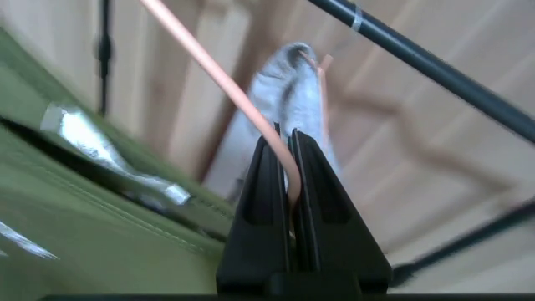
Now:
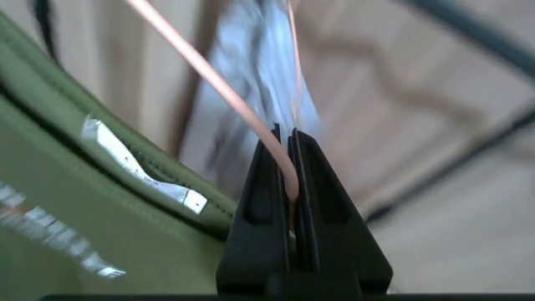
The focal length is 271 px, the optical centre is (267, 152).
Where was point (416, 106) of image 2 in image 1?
[439, 168]
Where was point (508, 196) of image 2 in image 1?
out of view
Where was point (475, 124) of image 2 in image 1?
[501, 191]
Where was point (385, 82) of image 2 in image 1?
[408, 141]
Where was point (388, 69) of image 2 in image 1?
[411, 130]
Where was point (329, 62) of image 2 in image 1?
[354, 118]
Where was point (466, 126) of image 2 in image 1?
[491, 193]
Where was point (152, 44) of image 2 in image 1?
[191, 87]
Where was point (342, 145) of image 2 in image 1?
[362, 199]
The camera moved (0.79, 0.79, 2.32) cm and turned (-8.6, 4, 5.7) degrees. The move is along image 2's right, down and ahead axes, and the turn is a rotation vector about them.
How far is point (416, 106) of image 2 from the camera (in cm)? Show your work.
Same point in image 1: (439, 168)
Lens distortion: small
Without the rotation = (439, 168) rotated by (8.6, -4, -5.7) degrees = (413, 112)
Disparity in y = 112 − 106 = 6 px, too small to triangulate
Depth ≈ 54.6 cm
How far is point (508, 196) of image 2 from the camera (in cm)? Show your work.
Same point in image 1: out of view, so can't triangulate
Depth ≈ 62.7 cm
